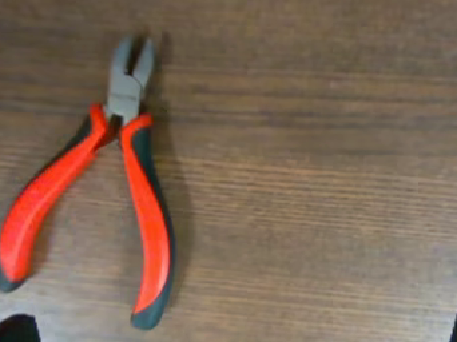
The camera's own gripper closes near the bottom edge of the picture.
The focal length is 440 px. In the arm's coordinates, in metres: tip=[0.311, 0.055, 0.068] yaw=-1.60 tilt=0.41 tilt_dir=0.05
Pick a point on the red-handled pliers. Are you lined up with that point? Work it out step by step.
Red-handled pliers: pixel (115, 119)
Where the gripper would land: (252, 257)
Gap right in the picture: about -0.052 m
Gap up in the picture: about 0.053 m
Picture right, in the arm's axes = (cos(yaw), sin(yaw)) = (cos(-1.60), sin(-1.60)) = (-0.029, -1.000)
Picture up, in the arm's axes = (-sin(yaw), cos(yaw)) = (1.000, -0.029)
Move = gap right * picture right + gap up * picture up = -0.052 * (-0.029, -1.000) + 0.053 * (1.000, -0.029) = (0.055, 0.050) m
New position = tip + move = (0.311, 0.055) + (0.055, 0.050) = (0.366, 0.105) m
Distance to move = sqrt(0.055^2 + 0.050^2) = 0.074 m
Lined up (within 0.02 m)? 0.074 >= 0.02, so no
